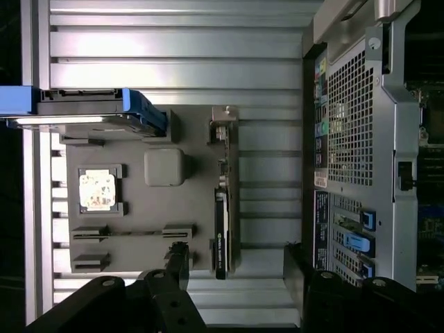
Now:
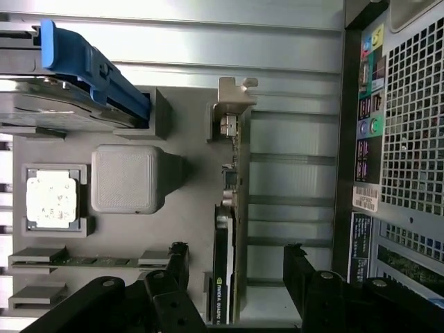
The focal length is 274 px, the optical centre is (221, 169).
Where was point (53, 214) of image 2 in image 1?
[98, 201]
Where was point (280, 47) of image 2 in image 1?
[257, 72]
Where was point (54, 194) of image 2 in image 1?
[99, 186]
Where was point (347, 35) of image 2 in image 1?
[304, 63]
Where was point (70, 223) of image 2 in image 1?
[111, 207]
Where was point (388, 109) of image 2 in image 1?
[330, 116]
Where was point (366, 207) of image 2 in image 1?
[321, 184]
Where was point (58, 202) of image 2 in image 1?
[102, 192]
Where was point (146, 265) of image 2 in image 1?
[168, 233]
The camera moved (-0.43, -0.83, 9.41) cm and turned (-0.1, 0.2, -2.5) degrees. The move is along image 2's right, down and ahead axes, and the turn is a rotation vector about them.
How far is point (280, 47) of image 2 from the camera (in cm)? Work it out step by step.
Same point in image 1: (257, 72)
Lens distortion: small
With the camera's turn undone = (257, 72) rotated by (0.1, -0.2, 2.5) degrees = (260, 73)
Shift in y = 73 - 47 = 26 px
Pixels from centre = 73 - 169 = -96 px
Depth = (focal length · move down - pixels from centre · move ahead) / shift = (274 · (-0.83) - (-96) · 9.41) / 26 = (-227.42 - (-903.36)) / 26 = 675.94 / 26 = 26.0 cm
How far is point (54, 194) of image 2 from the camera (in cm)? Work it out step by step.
Same point in image 1: (99, 186)
Lens distortion: small
With the camera's turn undone = (99, 186) rotated by (0.1, -0.2, 2.5) degrees = (97, 180)
Shift in x = 97 - 54 = 43 px
Pixels from centre = 97 - 221 = -124 px
Depth = (focal length · move right - pixels from centre · move ahead) / shift = (274 · (-0.43) - (-124) · 9.41) / 43 = (-117.82 - (-1166.84)) / 43 = 1049.02 / 43 = 24.4 cm
